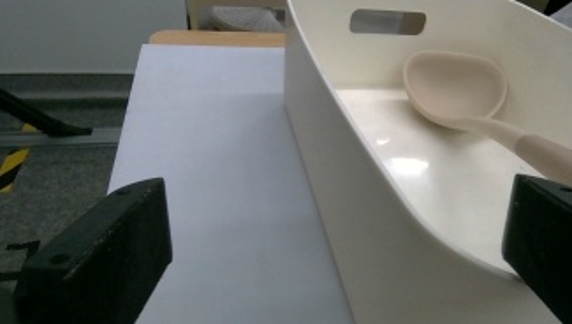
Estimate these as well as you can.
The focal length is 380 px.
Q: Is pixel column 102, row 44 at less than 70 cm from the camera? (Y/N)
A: N
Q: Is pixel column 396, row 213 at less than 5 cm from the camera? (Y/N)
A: N
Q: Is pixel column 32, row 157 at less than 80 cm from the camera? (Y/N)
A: N
